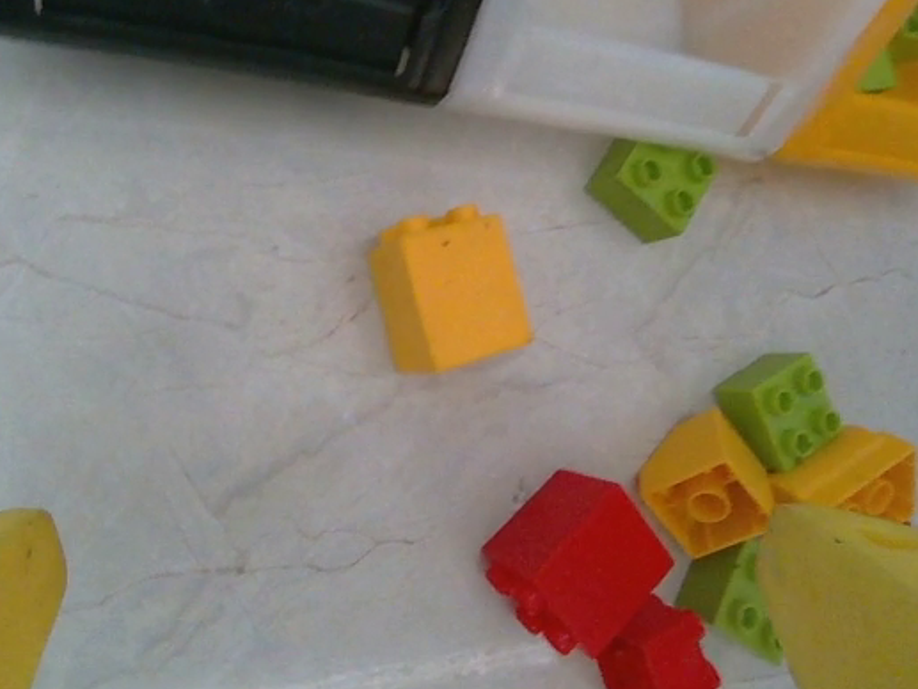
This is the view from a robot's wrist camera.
If a marble started at the green lego located at x=652, y=185 and rolled straight toward the right edge of the photo, would it cross the photo's centre line?
A) yes
B) no
Answer:
B
If this photo were rotated 90 degrees clockwise, would the green lego located at x=652, y=185 end up nearer the bottom or top?
A) bottom
B) top
Answer:
A
